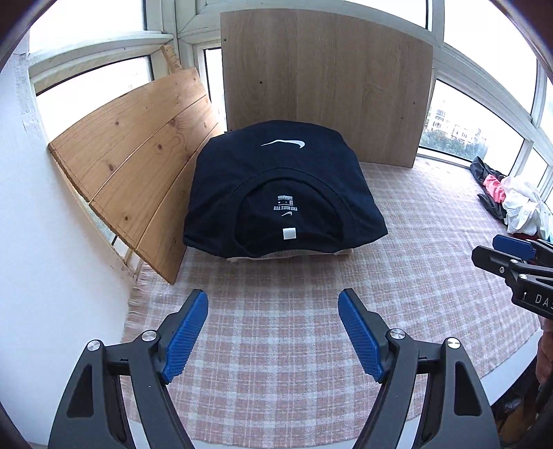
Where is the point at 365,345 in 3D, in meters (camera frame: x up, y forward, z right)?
(-0.047, 0.075, 0.039)

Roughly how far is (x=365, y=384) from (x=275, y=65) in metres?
0.598

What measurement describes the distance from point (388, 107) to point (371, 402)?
0.605 metres

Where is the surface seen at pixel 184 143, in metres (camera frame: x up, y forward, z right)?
(0.174, 0.357, -0.172)

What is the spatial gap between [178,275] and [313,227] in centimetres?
21.4

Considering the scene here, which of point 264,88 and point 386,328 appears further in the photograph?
point 264,88

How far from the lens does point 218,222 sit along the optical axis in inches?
10.32

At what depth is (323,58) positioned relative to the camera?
0.346 m

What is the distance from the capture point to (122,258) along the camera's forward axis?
26.8 cm

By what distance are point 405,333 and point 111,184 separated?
30.0cm

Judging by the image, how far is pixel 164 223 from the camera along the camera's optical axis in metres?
0.292

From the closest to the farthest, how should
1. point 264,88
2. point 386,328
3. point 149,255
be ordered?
1. point 386,328
2. point 149,255
3. point 264,88

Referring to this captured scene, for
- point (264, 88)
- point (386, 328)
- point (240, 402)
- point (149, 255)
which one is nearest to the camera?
point (386, 328)

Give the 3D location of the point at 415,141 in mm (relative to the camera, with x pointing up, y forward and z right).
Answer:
(265, 469, 407)

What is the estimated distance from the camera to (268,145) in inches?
12.51

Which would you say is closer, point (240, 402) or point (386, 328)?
point (386, 328)

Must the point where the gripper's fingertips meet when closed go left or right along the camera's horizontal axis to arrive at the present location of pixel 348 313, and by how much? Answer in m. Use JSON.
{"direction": "right", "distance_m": 0.038}

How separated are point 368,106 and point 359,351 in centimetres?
53.7

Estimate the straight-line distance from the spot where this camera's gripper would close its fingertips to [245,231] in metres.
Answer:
0.139

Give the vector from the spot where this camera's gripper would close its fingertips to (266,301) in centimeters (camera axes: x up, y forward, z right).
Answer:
(-5.7, 15.0, -1.0)

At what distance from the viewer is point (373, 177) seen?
48.0 centimetres

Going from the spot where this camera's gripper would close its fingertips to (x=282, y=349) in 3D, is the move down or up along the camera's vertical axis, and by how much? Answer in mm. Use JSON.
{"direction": "down", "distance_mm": 108}

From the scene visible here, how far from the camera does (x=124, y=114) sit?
0.685 ft

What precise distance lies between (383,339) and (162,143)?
37.3cm

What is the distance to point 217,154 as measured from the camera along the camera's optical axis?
1.009 feet

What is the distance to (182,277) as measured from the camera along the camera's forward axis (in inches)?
11.89

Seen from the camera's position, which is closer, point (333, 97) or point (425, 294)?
point (425, 294)
